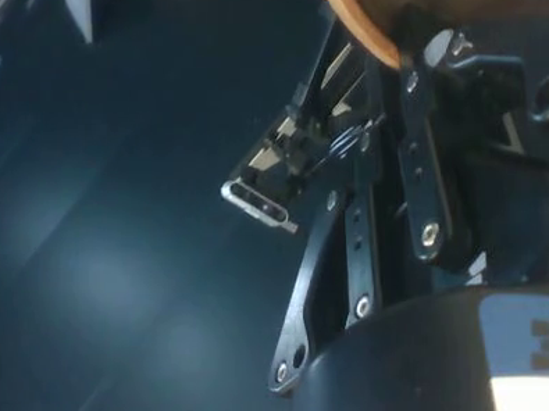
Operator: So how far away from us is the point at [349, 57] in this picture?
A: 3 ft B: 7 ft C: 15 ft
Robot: A: 3 ft
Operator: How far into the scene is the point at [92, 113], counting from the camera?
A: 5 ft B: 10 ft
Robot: B: 10 ft
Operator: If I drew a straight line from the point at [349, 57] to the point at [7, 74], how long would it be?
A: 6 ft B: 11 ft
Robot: B: 11 ft
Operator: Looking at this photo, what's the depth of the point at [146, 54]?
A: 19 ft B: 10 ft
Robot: B: 10 ft
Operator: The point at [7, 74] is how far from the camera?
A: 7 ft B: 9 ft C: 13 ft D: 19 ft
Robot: C: 13 ft
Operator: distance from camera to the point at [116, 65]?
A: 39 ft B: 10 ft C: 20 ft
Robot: B: 10 ft
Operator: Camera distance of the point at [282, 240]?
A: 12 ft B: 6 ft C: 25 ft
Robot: B: 6 ft
